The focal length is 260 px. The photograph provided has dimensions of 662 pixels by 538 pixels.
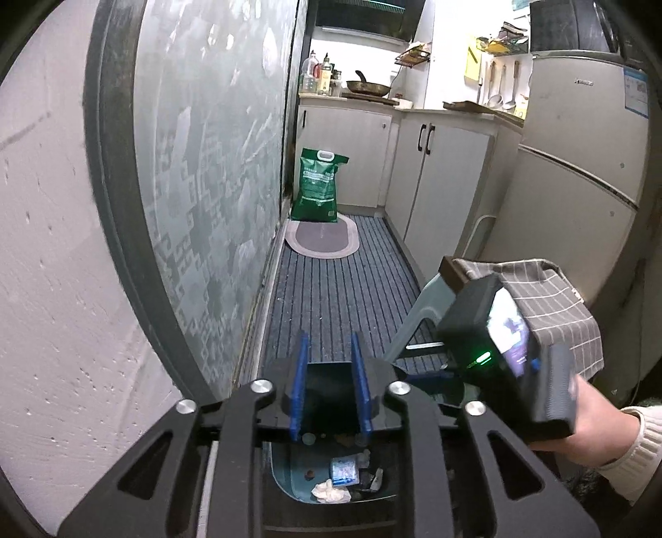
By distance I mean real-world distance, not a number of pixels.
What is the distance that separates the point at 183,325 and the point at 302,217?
4.068ft

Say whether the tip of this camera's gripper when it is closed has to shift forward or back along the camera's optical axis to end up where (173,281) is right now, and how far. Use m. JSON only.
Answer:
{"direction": "forward", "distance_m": 0.101}

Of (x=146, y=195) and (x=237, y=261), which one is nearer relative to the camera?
(x=146, y=195)

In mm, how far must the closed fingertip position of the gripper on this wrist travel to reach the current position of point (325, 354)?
640

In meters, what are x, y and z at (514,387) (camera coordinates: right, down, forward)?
(0.097, 0.059, 0.096)

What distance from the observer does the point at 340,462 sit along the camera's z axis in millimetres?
448

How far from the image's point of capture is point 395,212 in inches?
53.80

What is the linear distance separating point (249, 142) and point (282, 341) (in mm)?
566

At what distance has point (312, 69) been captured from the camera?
3.572 ft

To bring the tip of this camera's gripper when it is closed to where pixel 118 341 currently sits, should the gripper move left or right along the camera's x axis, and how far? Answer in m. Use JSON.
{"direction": "left", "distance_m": 0.110}

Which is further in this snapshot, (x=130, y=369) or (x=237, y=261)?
(x=237, y=261)

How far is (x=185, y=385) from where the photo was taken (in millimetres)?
216

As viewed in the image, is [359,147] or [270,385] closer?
[270,385]

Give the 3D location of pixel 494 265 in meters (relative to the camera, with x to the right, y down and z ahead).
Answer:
(0.272, -0.015, 0.355)

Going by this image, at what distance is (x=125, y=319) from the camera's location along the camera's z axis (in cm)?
10.4

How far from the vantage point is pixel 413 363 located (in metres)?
0.730

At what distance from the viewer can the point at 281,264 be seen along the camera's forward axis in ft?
3.564

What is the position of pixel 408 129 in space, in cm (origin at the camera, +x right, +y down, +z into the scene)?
(42.1, -76.8, 114.7)

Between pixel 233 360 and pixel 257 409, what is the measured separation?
455 mm

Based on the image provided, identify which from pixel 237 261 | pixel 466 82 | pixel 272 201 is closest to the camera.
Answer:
pixel 237 261

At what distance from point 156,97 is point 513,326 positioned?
0.311 meters

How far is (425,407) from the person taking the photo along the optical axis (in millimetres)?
68

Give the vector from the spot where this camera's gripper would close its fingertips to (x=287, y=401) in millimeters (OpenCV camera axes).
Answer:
(-14, 7, -54)

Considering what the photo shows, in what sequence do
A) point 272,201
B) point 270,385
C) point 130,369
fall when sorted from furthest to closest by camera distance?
1. point 272,201
2. point 130,369
3. point 270,385

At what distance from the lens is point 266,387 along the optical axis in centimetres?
8.0

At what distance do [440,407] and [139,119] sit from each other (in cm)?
25.1

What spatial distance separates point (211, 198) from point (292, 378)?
30.7 centimetres
